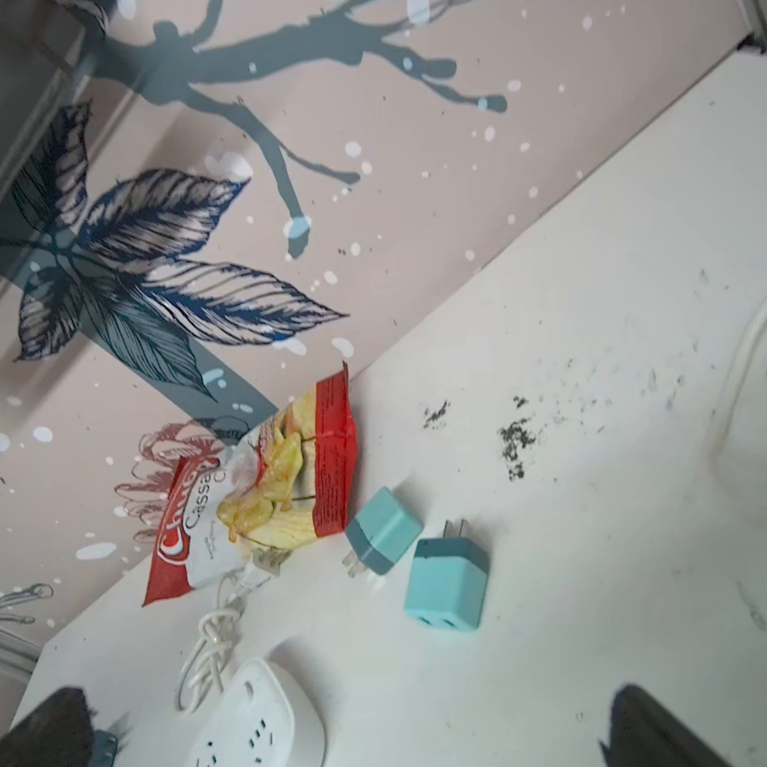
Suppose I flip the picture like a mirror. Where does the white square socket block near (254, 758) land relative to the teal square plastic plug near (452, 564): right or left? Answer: Right
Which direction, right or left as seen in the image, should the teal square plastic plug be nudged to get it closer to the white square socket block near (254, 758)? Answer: Left
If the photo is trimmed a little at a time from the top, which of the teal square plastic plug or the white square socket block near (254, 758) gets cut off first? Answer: The teal square plastic plug
